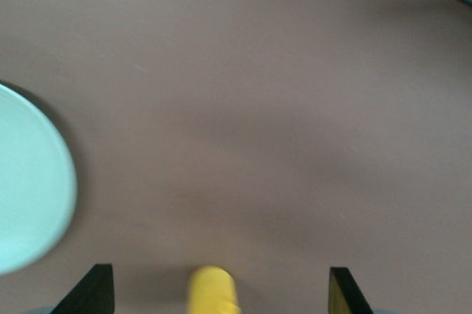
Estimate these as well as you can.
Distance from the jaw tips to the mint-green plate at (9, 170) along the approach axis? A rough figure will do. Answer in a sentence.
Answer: Ignoring sideways offset, the mint-green plate is ahead of the fingertips along the approach axis by 19 centimetres.
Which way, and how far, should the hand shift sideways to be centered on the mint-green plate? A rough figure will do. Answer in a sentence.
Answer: The arm's lateral step to align the jaws with the mint-green plate is 22 centimetres to the left.
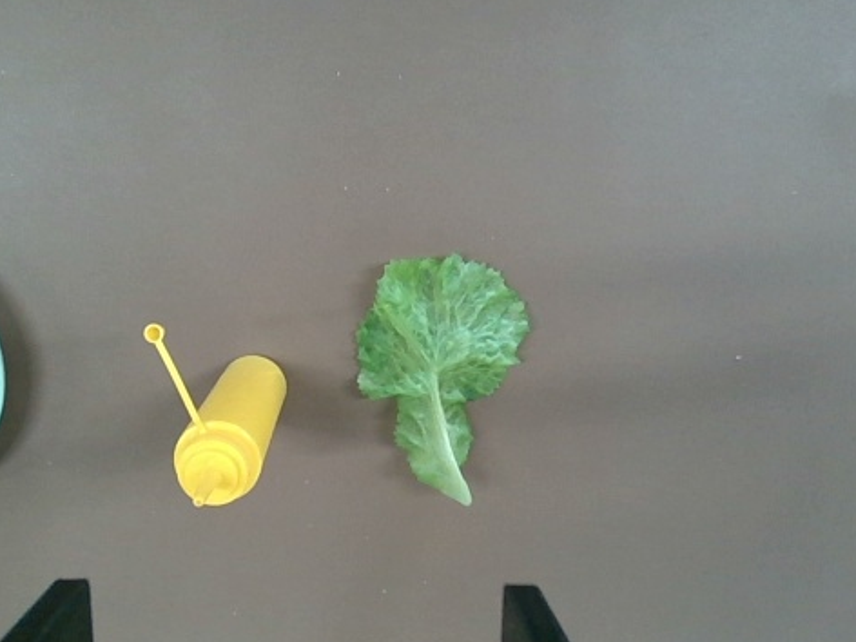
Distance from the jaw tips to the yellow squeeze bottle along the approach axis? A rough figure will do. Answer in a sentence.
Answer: Ignoring sideways offset, the yellow squeeze bottle is ahead of the fingertips along the approach axis by 20 centimetres.
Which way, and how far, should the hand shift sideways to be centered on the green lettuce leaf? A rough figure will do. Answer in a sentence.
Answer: The arm's lateral step to align the jaws with the green lettuce leaf is 8 centimetres to the right.
